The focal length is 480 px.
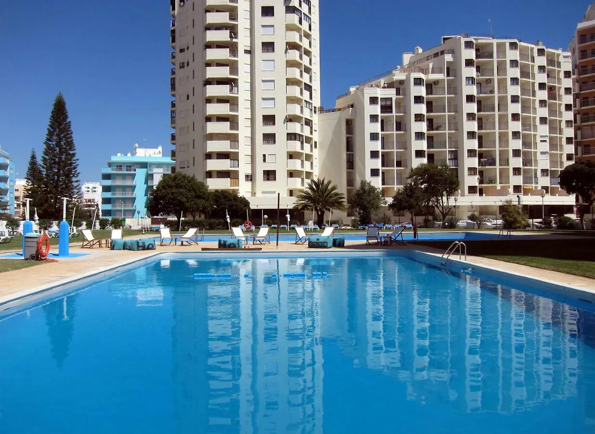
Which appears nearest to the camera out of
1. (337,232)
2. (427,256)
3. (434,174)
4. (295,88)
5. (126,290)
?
(126,290)

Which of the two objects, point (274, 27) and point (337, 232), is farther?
point (274, 27)

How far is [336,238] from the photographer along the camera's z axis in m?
20.2

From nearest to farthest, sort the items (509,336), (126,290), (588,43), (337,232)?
(509,336)
(126,290)
(337,232)
(588,43)

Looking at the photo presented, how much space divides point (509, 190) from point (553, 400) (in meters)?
50.4

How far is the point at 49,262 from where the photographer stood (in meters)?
13.5

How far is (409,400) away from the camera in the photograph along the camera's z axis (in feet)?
14.2

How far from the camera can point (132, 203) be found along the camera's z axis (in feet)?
241

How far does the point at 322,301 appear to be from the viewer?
8.97 metres

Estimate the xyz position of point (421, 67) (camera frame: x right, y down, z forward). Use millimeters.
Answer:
(14139, -17050, 54438)

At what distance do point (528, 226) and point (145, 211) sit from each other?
184 feet

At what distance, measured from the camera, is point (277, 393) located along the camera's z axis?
4512 mm

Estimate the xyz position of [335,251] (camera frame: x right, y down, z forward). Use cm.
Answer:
(142, 130, 1773)

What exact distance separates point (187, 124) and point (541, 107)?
128 feet

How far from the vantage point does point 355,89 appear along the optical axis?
2271 inches

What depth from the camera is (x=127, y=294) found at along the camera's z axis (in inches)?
390

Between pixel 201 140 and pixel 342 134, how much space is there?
15147 mm

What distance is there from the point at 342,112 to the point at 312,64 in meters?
5.94

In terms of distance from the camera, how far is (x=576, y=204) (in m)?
52.8

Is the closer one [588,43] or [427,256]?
[427,256]

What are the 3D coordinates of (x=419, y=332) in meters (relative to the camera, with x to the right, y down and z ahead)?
(1.68, 1.60, 6.61)

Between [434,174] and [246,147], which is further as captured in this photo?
[246,147]

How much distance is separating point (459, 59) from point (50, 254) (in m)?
47.0
